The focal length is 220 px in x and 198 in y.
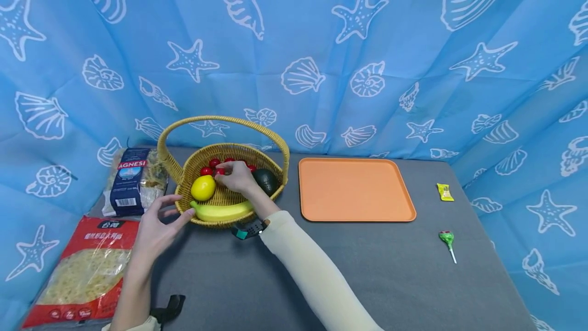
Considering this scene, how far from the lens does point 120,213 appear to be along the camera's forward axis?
532mm

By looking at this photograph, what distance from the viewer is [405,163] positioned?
27.68 inches

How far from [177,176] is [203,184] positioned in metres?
0.06

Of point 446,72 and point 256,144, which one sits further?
point 256,144

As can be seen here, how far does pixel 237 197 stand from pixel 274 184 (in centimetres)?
10.4

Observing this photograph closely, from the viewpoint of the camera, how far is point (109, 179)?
55.1 centimetres

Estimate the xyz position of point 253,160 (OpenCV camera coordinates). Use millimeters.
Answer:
(-106, -12, 623)

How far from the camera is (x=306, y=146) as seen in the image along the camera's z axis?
660 millimetres

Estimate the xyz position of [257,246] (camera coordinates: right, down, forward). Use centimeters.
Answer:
(-7.6, 21.2, 51.1)

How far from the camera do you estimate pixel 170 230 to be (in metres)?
0.41

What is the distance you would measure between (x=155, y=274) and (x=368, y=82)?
0.66 m

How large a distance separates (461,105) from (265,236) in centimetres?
57.4

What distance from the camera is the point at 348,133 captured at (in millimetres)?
608

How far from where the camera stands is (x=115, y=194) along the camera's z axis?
51.9 cm

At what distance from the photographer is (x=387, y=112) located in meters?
0.57

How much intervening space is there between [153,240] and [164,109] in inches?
14.52

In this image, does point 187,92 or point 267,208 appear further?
point 187,92

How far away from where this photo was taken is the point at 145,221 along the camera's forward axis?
0.41 metres

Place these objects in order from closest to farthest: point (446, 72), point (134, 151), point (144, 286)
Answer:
point (144, 286) → point (446, 72) → point (134, 151)

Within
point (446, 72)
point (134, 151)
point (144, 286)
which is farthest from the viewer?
point (134, 151)

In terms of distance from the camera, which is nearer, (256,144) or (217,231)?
(217,231)

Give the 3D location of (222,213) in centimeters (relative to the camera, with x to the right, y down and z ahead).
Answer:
(-16.2, 12.9, 51.9)

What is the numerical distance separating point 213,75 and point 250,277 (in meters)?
0.49
